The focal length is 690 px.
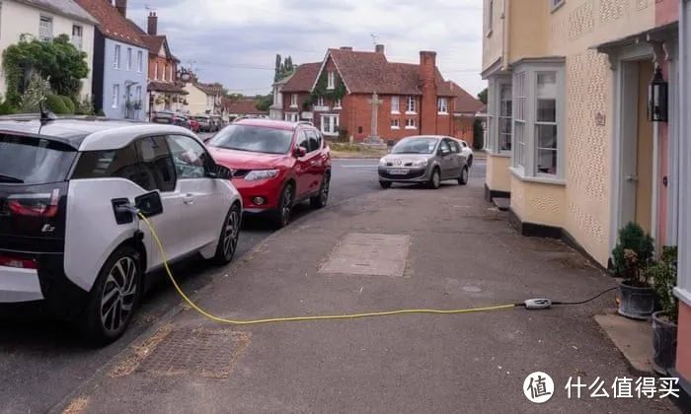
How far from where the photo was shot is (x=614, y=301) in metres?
7.00

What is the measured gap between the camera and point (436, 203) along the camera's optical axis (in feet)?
52.5

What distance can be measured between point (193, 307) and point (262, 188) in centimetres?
484

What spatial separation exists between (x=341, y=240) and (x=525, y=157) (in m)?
3.46

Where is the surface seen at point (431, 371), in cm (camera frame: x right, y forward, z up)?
(63, 508, -120)

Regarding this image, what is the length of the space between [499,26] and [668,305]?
407 inches

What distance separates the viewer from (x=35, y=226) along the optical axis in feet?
16.2

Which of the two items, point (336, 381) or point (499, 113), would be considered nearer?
point (336, 381)

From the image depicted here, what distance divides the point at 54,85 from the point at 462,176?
87.4ft

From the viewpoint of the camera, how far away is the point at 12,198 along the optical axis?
4.98 meters

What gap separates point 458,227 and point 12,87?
29716 mm

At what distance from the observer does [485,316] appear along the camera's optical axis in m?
6.44

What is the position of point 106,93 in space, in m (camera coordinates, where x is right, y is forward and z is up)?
(-16.25, 47.12, 7.74)

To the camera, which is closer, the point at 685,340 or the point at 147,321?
the point at 685,340

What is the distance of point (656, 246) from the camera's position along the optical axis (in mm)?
7023

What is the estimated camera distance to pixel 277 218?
1155 centimetres

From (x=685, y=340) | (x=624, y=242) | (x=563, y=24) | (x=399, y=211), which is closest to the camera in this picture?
(x=685, y=340)

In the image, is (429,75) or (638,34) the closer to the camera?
(638,34)

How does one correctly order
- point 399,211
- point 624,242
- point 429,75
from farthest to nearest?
1. point 429,75
2. point 399,211
3. point 624,242

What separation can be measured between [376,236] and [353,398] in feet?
21.6

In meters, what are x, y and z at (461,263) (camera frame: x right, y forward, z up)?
(1.49, 8.92, -0.73)

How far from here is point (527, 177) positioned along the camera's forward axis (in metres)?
11.3

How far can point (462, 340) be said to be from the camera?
5.77 m
